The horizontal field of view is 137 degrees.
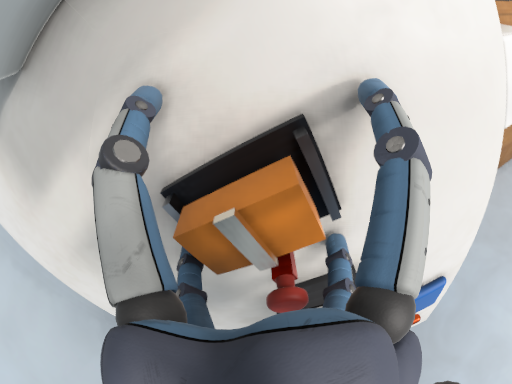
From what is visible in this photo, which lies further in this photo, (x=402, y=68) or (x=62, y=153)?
(x=62, y=153)

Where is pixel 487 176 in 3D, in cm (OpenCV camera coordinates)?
(26.7, -1.8, 14.3)

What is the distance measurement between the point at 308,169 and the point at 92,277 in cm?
34.2

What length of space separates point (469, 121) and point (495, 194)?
2.099 meters

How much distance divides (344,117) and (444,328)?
1.561m

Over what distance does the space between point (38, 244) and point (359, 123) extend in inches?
17.36

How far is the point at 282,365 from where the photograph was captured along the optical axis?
0.87 inches

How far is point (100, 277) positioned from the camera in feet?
0.800

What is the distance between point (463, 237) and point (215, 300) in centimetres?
37.6

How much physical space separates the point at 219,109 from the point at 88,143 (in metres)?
0.104

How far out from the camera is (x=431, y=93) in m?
0.103

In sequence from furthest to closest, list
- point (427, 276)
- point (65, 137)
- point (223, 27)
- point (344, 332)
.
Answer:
point (427, 276), point (65, 137), point (223, 27), point (344, 332)

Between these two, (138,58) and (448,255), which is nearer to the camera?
(138,58)

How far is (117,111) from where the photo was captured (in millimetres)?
112

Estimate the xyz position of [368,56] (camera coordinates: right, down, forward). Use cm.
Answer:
(6.5, -7.8, 9.5)

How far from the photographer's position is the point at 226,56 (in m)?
0.098

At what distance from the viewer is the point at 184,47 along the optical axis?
0.093 metres

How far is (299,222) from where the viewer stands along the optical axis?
108mm

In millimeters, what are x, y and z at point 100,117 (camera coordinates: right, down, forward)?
(-105, -50, 113)

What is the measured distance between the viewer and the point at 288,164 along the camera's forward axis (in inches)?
4.30

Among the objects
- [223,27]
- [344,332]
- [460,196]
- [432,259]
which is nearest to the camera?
[344,332]

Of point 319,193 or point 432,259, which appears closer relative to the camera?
point 319,193

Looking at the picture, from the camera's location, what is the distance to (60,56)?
8.1 cm
